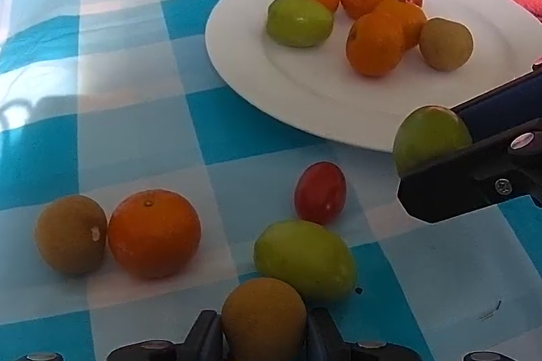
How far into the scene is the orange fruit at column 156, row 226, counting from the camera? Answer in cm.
17.8 cm.
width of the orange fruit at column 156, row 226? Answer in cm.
3.3 cm.
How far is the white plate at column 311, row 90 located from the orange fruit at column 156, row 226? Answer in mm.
113 mm.
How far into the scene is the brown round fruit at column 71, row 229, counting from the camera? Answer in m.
0.180 m.
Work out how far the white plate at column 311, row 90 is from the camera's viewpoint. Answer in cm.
25.1 cm.
